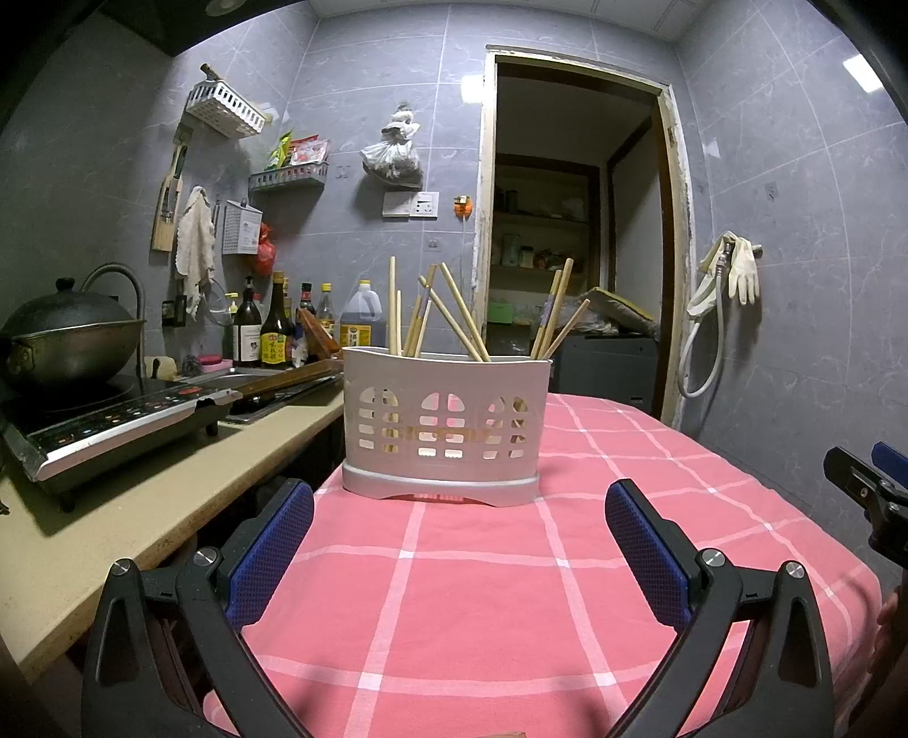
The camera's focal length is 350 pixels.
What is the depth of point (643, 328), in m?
1.40
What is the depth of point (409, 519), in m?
0.26
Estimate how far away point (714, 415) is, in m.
0.94
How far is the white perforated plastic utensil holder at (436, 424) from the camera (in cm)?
30.7
